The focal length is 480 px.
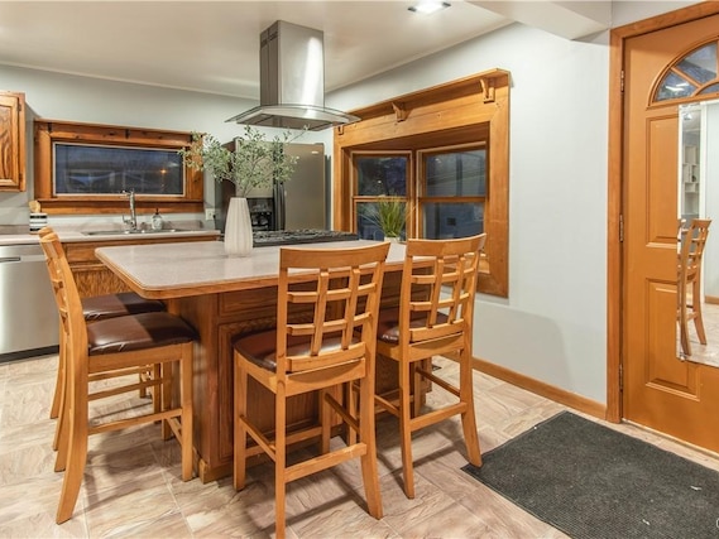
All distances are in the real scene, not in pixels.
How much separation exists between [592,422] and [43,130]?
4.84 meters

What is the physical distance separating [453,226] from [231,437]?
2.94 meters

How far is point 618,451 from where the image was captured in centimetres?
237

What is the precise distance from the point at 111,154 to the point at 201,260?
3060 millimetres

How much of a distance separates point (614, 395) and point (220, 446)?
2118mm

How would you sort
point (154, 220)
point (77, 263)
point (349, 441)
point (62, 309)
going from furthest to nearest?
1. point (154, 220)
2. point (77, 263)
3. point (349, 441)
4. point (62, 309)

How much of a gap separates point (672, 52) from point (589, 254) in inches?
42.7

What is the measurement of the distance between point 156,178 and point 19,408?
2657mm

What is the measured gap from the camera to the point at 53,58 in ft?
12.9

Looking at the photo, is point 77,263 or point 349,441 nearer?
point 349,441

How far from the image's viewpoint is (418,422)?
2.06 metres

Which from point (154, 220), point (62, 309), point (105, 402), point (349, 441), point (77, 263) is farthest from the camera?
point (154, 220)

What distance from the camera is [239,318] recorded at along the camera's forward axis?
2082 mm

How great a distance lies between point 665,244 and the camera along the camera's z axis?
2.46 metres

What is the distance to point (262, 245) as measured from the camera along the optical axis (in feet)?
10.1

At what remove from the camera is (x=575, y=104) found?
2.78 metres

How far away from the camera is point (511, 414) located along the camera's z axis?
280cm

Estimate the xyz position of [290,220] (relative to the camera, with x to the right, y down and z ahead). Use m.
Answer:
(-0.71, -0.50, 4.90)

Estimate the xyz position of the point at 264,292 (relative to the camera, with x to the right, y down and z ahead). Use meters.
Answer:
(-0.41, 0.10, 2.08)

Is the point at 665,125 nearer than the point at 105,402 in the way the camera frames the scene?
Yes

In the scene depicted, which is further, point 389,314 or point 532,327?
point 532,327

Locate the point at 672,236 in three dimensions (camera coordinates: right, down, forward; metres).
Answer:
(1.59, -0.17, 2.43)

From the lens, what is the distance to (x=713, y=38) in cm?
221
